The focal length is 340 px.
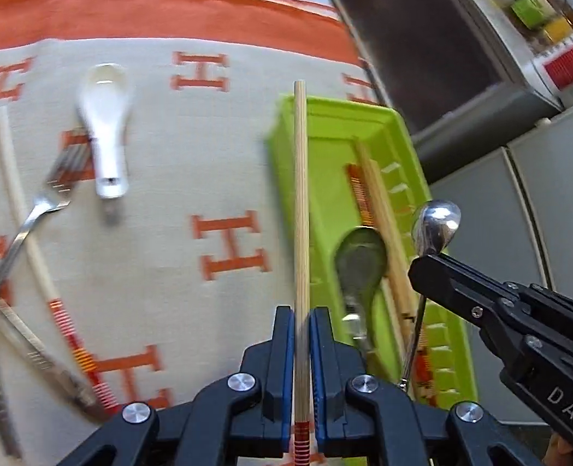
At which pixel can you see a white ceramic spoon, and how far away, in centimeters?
(105,126), 20.0 centimeters

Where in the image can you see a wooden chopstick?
[301, 202]

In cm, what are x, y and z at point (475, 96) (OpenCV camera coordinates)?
(35.1, -25.6, 52.0)

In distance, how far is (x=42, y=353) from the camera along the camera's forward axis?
152 mm

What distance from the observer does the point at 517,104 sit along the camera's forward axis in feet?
1.51

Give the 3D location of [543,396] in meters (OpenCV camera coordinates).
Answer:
(0.083, 0.053, 0.076)

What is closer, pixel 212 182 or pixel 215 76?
pixel 212 182

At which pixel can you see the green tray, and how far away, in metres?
[329, 119], 0.265 metres

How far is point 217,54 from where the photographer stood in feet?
0.88

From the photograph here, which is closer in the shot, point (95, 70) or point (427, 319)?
point (95, 70)

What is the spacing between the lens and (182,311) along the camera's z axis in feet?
0.66

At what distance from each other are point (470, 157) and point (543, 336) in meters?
0.65

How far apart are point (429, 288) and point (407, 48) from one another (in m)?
0.68

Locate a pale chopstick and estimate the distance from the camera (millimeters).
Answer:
[41,269], 166 millimeters

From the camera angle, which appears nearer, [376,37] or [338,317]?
[338,317]

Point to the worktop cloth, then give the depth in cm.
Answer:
(187, 169), 22.8 cm

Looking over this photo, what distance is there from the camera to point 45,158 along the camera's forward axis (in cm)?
18.2

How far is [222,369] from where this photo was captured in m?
0.20

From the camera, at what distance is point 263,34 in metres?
0.30

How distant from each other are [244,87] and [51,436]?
300 mm

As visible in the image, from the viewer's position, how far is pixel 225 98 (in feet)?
0.85

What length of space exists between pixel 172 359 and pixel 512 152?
0.61m
